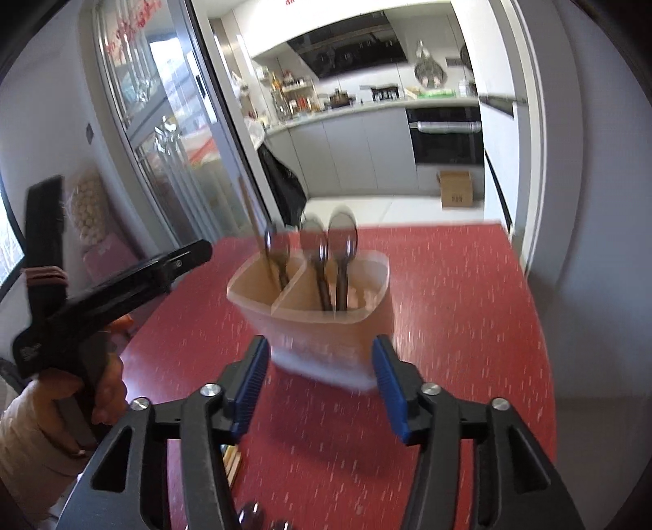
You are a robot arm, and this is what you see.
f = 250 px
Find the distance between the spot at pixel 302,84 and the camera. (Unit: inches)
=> The camera is 74.1 inches from the spot at pixel 302,84.
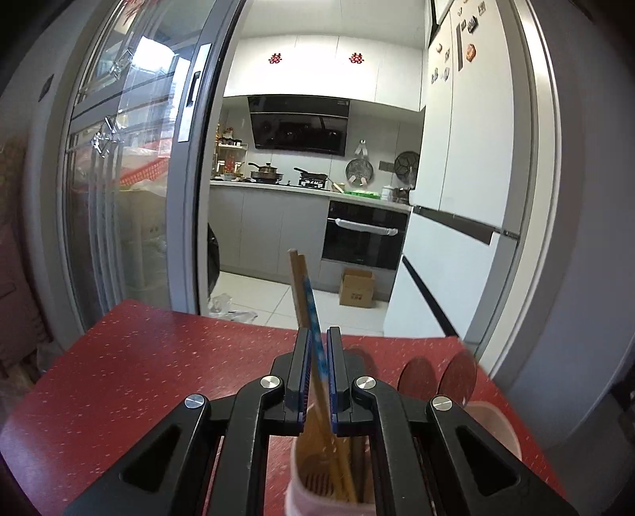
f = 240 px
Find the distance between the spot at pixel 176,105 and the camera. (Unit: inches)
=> The camera is 13.4 inches from the spot at pixel 176,105.
